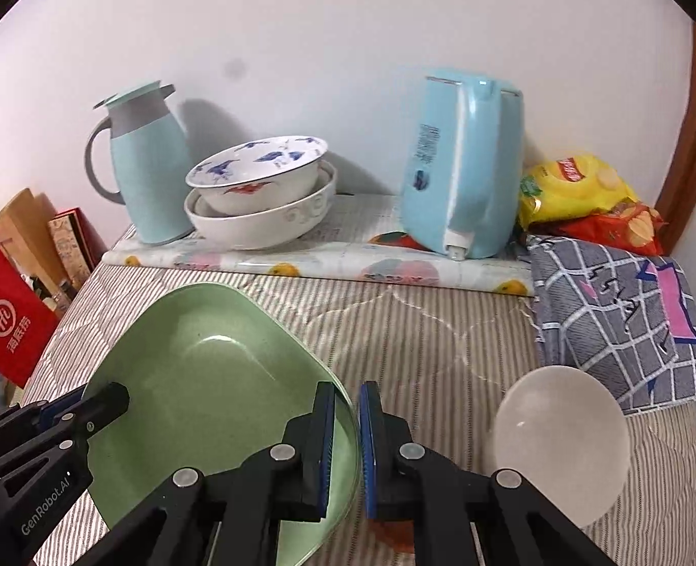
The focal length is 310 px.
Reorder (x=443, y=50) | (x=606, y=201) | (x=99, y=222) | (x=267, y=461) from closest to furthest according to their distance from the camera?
(x=267, y=461) < (x=606, y=201) < (x=443, y=50) < (x=99, y=222)

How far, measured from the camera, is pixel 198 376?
0.509 feet

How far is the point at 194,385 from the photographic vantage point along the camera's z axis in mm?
152

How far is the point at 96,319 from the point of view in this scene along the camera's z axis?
32.7 centimetres

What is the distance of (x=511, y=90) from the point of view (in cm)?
23.1

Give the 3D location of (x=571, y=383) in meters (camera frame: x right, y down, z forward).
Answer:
(0.173, 0.073, 0.186)

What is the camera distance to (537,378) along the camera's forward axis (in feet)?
0.618

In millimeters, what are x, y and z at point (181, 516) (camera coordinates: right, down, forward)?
(-36, 49, 46)

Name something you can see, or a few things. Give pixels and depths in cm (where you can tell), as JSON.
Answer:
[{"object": "checked cloth", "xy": [620, 321]}, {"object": "white bowl", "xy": [562, 443], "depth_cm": 19.0}]

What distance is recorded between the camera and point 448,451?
8.21 inches

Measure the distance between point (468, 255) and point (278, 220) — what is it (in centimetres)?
20.9

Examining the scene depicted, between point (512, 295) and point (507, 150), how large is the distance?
0.157m

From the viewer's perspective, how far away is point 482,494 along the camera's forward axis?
5.9 cm

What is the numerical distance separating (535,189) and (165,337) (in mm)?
413

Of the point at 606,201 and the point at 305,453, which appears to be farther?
the point at 606,201

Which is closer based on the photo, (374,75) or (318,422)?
(318,422)

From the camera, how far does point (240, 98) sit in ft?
1.281

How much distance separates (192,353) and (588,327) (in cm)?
29.9
